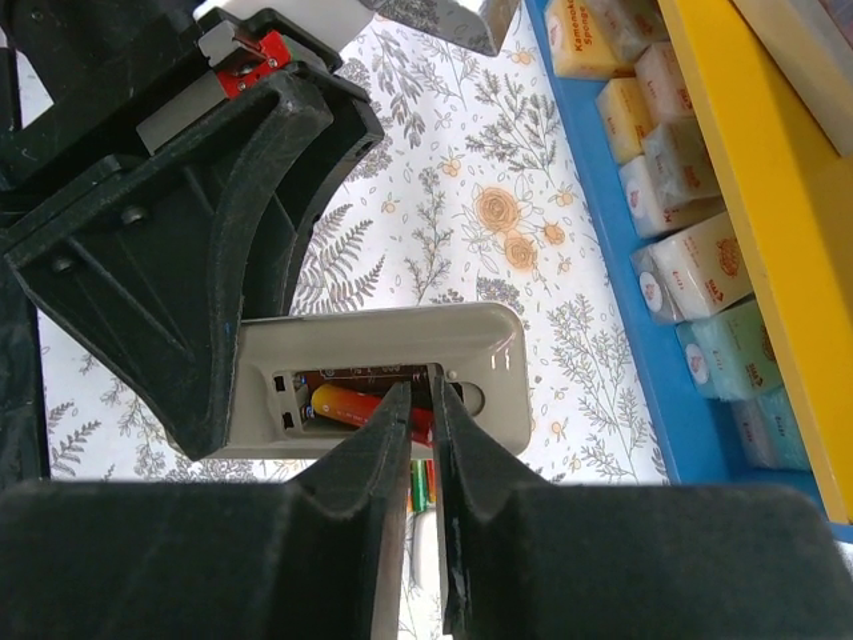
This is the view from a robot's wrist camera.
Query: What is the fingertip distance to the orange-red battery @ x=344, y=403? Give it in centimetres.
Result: Around 2.8 centimetres, I'd say.
